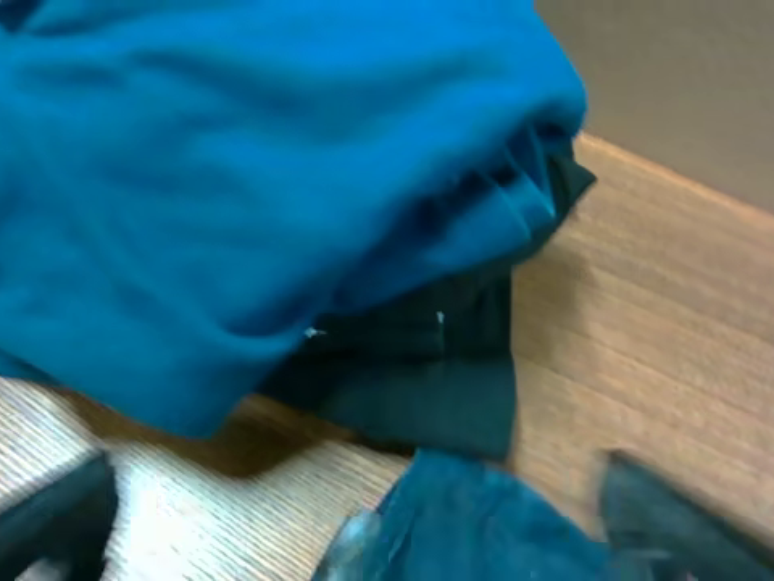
**Question:** Operator question: is the navy fabric near (x=166, y=175) on the right of the gripper? Reply YES or NO.
**Answer:** NO

**Question:** fingertips to the navy fabric near (x=166, y=175), forward component along the tool axis only in centimeters? Digits only.
**Answer:** 9.9

**Question:** Vertical misalignment, gripper frame, to the navy fabric near (x=166, y=175): how much and which way in centimeters?
**Answer:** up 3.1

